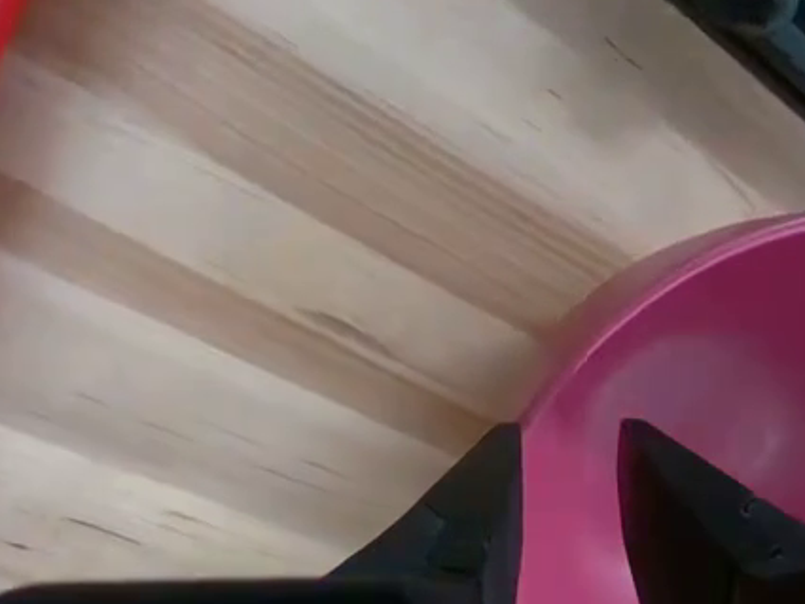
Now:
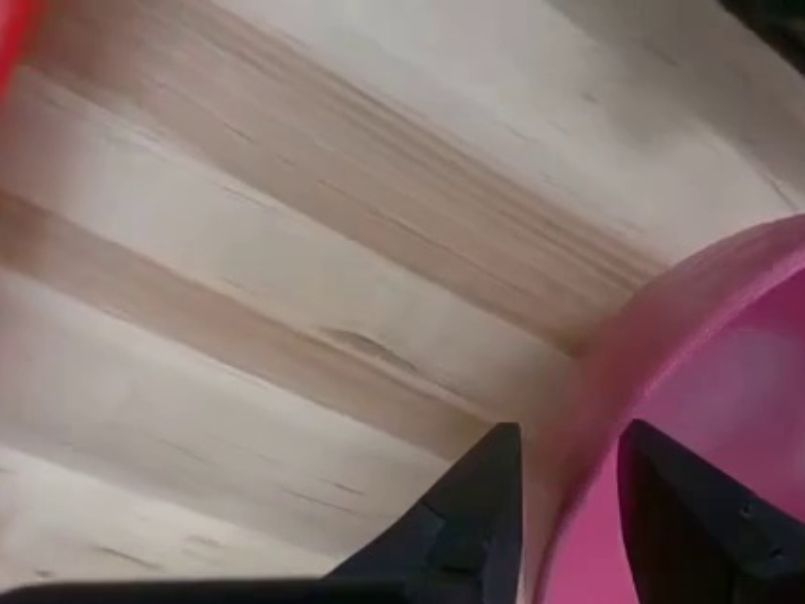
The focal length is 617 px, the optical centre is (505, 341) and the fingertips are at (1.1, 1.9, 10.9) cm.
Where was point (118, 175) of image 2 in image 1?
[98, 155]
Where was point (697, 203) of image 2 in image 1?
[660, 198]
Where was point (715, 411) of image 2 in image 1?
[677, 398]
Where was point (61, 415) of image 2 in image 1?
[40, 390]
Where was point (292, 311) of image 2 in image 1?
[272, 293]
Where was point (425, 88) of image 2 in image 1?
[405, 85]
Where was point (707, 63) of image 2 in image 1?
[667, 65]
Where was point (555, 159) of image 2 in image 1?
[527, 155]
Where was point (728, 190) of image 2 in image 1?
[689, 187]
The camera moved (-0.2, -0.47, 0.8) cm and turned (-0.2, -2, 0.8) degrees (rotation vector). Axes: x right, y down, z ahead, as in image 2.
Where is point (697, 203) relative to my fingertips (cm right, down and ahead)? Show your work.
In image 1: (660, 198)
Lens distortion: small
Corrected for the turn = (660, 198) rotated by (0.2, 2, -0.8) degrees = (681, 192)
Disparity in x = 681 - 697 = -16 px
Pixels from centre = 681 - 505 = 176 px
Depth = (focal length × move right - pixels from centre × move ahead) / disparity = (617 × (-0.2) - 176 × 0.8) / (-16) = (-123.4 - 140.8) / (-16) = -264.2 / (-16) = 16.5 cm
Right of the camera = (x - centre x) × depth / focal length = (697 - 505) × 16.5 / 617 = 5.1 cm
Down from the camera = (y - centre y) × depth / focal length = (203 - 341) × 16.5 / 617 = -3.7 cm
From the fingertips = (right, down, depth) - fingertips = (5.1, -3.7, 16.5) - (1.1, 1.9, 10.9) = (4.0, -5.6, 5.6) cm
Between the fingers? no
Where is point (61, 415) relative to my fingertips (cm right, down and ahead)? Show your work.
In image 1: (40, 390)
Lens distortion: small
Corrected for the turn = (40, 390) rotated by (0.2, 2, -0.8) degrees = (74, 393)
Disparity in y = 393 - 415 = -22 px
Pixels from centre = 393 - 341 = 52 px
Depth = (focal length × move down - pixels from centre × move ahead) / disparity = (617 × (-0.47) - 52 × 0.8) / (-22) = (-289.99 - 41.6) / (-22) = -331.59 / (-22) = 15.1 cm
Right of the camera = (x - centre x) × depth / focal length = (61 - 505) × 15.1 / 617 = -10.9 cm
Down from the camera = (y - centre y) × depth / focal length = (415 - 341) × 15.1 / 617 = 1.8 cm
From the fingertips = (right, down, depth) - fingertips = (-10.9, 1.8, 15.1) - (1.1, 1.9, 10.9) = (-12.0, -0.1, 4.2) cm
Between the fingers? no
